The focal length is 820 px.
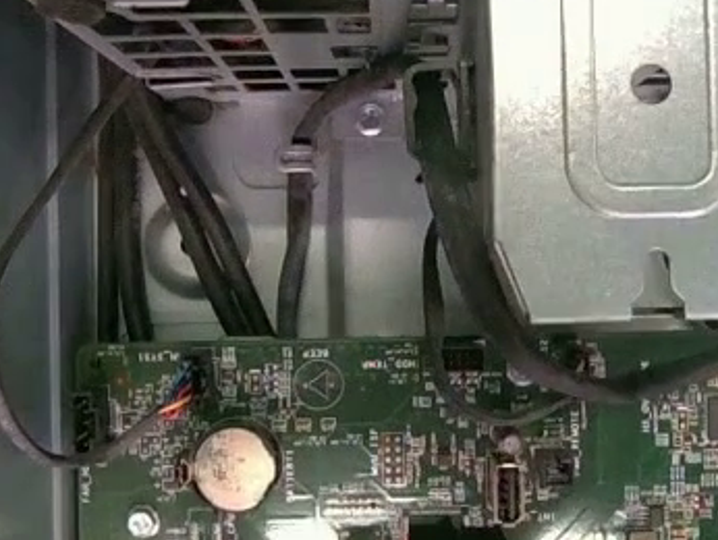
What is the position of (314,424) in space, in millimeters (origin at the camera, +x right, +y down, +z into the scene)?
(-11, 39, 208)

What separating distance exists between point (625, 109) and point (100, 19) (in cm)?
9.2

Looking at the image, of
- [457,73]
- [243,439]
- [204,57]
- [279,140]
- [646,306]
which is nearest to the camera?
[646,306]

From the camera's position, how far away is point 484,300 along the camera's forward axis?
13.4 cm

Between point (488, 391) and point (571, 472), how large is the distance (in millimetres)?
29

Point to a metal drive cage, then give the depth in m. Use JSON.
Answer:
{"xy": [640, 48], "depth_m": 0.121}

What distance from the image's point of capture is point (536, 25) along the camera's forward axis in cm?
12.2

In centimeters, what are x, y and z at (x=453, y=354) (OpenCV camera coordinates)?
(2.4, 2.1, 20.4)

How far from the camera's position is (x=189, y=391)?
19.3cm

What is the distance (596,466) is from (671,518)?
0.077ft

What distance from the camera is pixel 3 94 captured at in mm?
178

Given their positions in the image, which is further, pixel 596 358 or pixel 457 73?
pixel 596 358

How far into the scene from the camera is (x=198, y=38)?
16.1 cm

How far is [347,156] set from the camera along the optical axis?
8.67 inches

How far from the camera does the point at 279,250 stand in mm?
224

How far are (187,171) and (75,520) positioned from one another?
0.092 m

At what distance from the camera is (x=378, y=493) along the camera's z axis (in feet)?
0.682

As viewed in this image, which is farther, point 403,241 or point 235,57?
point 403,241
